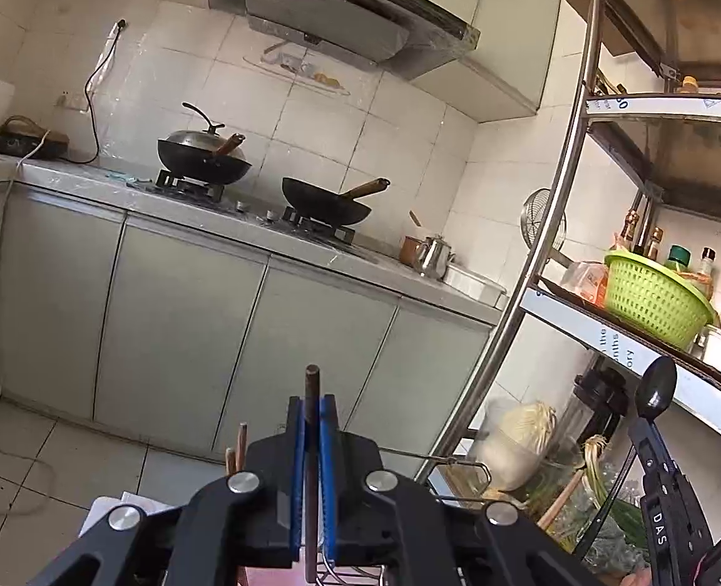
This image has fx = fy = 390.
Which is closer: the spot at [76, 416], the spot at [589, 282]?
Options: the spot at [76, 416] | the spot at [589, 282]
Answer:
the spot at [589, 282]
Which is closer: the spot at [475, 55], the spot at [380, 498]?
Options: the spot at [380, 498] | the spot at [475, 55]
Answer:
the spot at [380, 498]
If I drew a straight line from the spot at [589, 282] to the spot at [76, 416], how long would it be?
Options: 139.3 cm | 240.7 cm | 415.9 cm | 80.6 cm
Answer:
139.3 cm
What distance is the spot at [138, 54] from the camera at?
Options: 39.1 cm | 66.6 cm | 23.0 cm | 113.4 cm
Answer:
113.4 cm
